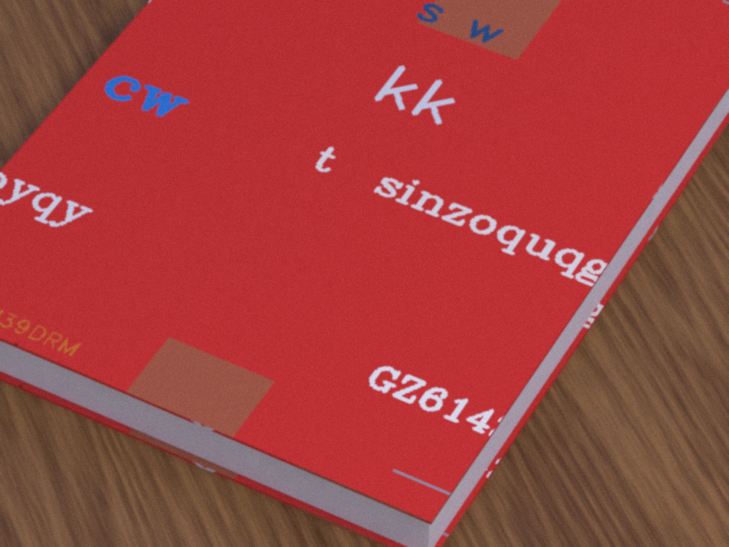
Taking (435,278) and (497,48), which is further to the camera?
(497,48)

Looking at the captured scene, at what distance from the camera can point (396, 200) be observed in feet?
2.775

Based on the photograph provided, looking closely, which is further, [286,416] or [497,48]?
[497,48]

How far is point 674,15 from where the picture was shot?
2.935 feet

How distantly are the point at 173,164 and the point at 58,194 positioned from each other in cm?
3.1

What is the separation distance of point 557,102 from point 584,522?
0.129 metres

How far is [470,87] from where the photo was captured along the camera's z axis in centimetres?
87.4

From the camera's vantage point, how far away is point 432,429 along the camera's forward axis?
0.793 meters

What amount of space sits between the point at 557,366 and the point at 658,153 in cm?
6.8

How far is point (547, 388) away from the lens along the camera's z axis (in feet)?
2.701

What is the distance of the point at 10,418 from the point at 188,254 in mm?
61

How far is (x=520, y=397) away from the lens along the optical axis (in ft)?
2.656

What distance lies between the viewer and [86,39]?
35.85 inches

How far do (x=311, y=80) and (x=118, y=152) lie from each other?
0.057 meters

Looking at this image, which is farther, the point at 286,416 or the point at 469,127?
the point at 469,127

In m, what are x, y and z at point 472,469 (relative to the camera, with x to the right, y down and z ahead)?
(0.026, 0.047, 0.794)

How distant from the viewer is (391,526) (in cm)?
78.7

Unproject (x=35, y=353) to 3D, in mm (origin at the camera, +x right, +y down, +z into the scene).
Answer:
(-80, 20, 809)

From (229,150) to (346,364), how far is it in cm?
8.0

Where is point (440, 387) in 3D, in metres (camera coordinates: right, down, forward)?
(0.018, 0.028, 0.803)

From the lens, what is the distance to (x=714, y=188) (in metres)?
0.873
